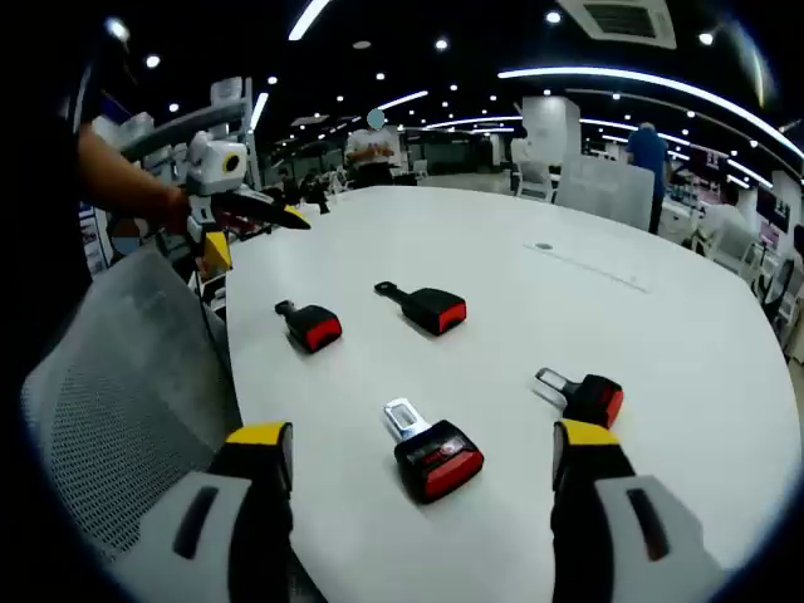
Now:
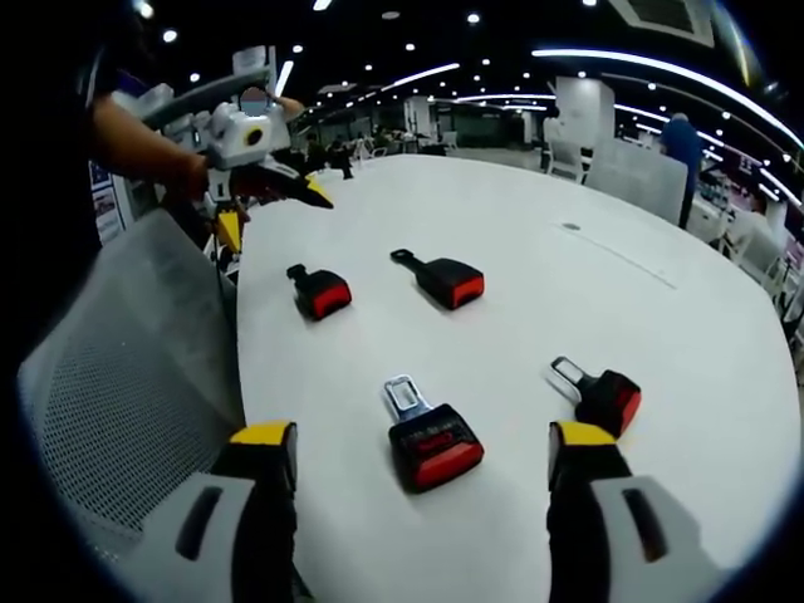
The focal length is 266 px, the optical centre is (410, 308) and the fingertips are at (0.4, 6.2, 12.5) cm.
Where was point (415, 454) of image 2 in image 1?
[421, 467]
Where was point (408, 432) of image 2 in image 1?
[413, 448]
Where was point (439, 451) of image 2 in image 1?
[443, 462]
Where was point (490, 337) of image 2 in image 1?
[476, 357]
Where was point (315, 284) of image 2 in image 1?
[306, 319]
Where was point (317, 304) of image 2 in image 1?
[309, 338]
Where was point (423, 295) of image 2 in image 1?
[409, 324]
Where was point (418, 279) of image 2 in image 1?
[404, 309]
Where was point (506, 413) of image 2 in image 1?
[499, 424]
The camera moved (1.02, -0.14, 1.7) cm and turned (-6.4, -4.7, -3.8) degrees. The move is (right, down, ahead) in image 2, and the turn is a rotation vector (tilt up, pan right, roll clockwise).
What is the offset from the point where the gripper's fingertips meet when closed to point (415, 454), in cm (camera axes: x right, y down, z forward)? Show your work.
In image 1: (421, 467)
Lens distortion: too large to triangulate
Estimated depth ≈ 13.5 cm
Right of the camera ≈ 0.3 cm
Down from the camera ≈ 8.3 cm
From the fingertips = (right, down, depth) - fingertips = (0.3, 8.3, 13.5) - (0.4, 6.2, 12.5) = (-0.1, 2.1, 1.0) cm
Is that point where the fingertips would close? no
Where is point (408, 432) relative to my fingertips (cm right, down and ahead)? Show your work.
In image 1: (413, 448)
Lens distortion: too large to triangulate
Estimated depth ≈ 14.4 cm
Right of the camera ≈ -0.1 cm
Down from the camera ≈ 7.3 cm
From the fingertips = (right, down, depth) - fingertips = (-0.1, 7.3, 14.4) - (0.4, 6.2, 12.5) = (-0.5, 1.1, 1.9) cm
Is that point where the fingertips would close? no
